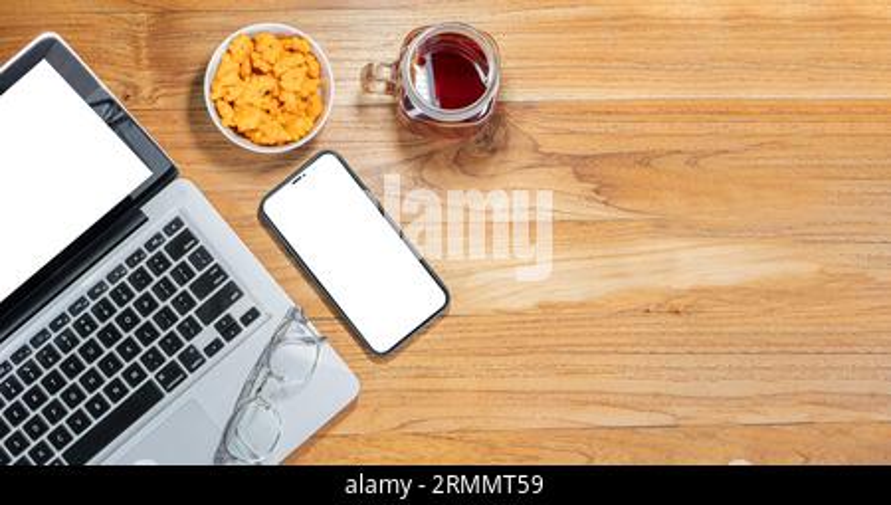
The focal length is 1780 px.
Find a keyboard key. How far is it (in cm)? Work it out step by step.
Location: (113, 424)
Opposite edges: (68, 462), (157, 387)
Size in the image = √((157 − 68)² + (462 − 387)²) = 116 px
Actual size ≈ 8.6 cm
Distance from the camera = focal length × actual size ÷ size in the image = 1780 × 8.6 ÷ 116 = 132.0 cm
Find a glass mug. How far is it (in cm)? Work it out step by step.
Location: (442, 80)
Opposite edges: (363, 86), (499, 76)
Size in the image = √((499 − 363)² + (86 − 76)²) = 136 px
Actual size ≈ 10.2 cm
Distance from the camera = focal length × actual size ÷ size in the image = 1780 × 10.2 ÷ 136 = 133.5 cm
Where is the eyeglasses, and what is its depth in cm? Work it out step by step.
Location: (268, 389)
Opposite edges: (234, 462), (305, 317)
Size in the image = √((305 − 234)² + (462 − 317)²) = 161 px
Actual size ≈ 12.0 cm
Distance from the camera = focal length × actual size ÷ size in the image = 1780 × 12.0 ÷ 161 = 132.7 cm
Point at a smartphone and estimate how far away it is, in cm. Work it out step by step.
Location: (353, 252)
Opposite edges: (290, 177), (418, 329)
Size in the image = √((418 − 290)² + (329 − 177)²) = 199 px
Actual size ≈ 15.1 cm
Distance from the camera = focal length × actual size ÷ size in the image = 1780 × 15.1 ÷ 199 = 135.1 cm
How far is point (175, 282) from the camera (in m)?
1.308
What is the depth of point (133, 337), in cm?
130.5
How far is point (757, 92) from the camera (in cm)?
137.2
